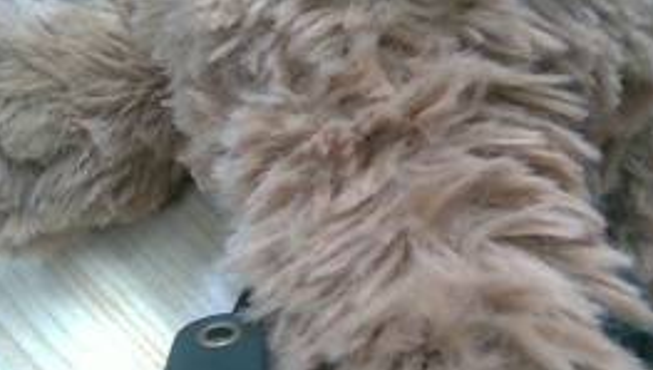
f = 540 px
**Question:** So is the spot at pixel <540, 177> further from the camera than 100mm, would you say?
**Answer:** no

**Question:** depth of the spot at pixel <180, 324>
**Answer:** 125mm

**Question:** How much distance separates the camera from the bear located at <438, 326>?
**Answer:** 64mm

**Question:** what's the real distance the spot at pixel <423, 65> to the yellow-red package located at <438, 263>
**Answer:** yellow-red package not visible

